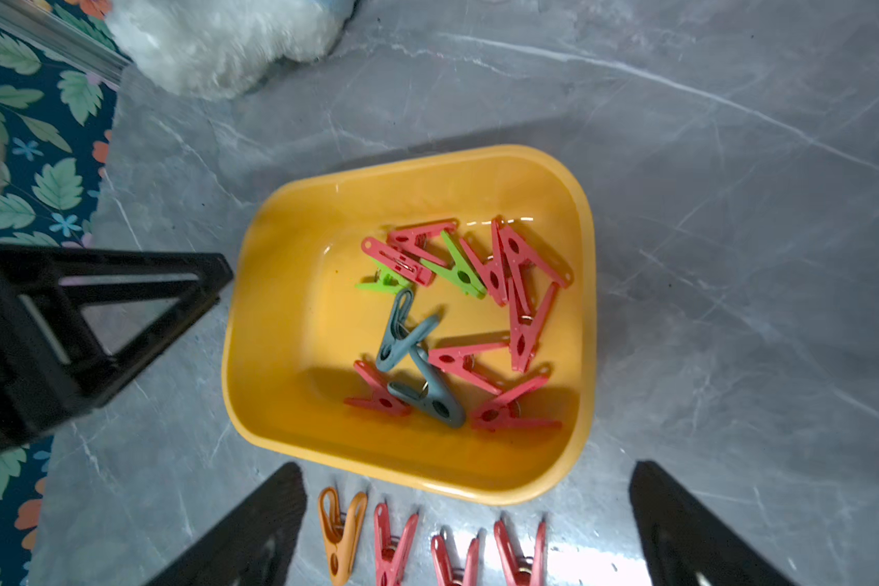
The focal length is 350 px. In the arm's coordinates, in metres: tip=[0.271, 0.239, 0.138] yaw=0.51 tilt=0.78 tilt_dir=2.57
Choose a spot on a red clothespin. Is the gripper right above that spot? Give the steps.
Red clothespin: pixel (390, 555)
Where the gripper would land: (546, 418)
Gap right in the image ≈ -0.109 m
Gap up in the image ≈ -0.090 m
Image right, in the arm's axes = (cos(yaw), sin(yaw)) = (cos(0.51), sin(0.51)) = (0.873, 0.488)
Image up, in the arm's axes = (-sin(yaw), cos(yaw)) = (-0.488, 0.873)
Move = gap right * image right + gap up * image up = -0.109 * (0.873, 0.488) + (-0.090) * (-0.488, 0.873) = (-0.051, -0.132) m
Goal = tip + move = (0.271, 0.239) + (-0.051, -0.132) = (0.220, 0.107) m
Distance to move = sqrt((-0.051)^2 + (-0.132)^2) = 0.142 m
Lined up (within 0.02 m)? 0.142 >= 0.02, so no
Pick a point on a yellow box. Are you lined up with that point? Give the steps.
Yellow box: pixel (307, 323)
Where the gripper would land: (546, 418)
Gap right in the image ≈ -0.194 m
Gap up in the image ≈ 0.056 m
Image right, in the arm's axes = (cos(yaw), sin(yaw)) = (cos(0.51), sin(0.51)) = (0.873, 0.488)
Image up, in the arm's axes = (-sin(yaw), cos(yaw)) = (-0.488, 0.873)
Move = gap right * image right + gap up * image up = -0.194 * (0.873, 0.488) + 0.056 * (-0.488, 0.873) = (-0.197, -0.046) m
Goal = tip + move = (0.271, 0.239) + (-0.197, -0.046) = (0.074, 0.193) m
Distance to move = sqrt((-0.197)^2 + (-0.046)^2) = 0.202 m
Lined up (within 0.02 m)? 0.202 >= 0.02, so no
